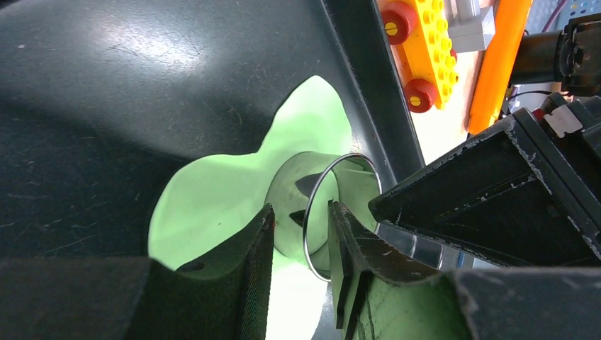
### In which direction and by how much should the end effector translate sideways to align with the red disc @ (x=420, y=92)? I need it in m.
0.092 to the right

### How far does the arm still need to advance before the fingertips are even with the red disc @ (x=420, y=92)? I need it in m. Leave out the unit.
0.123

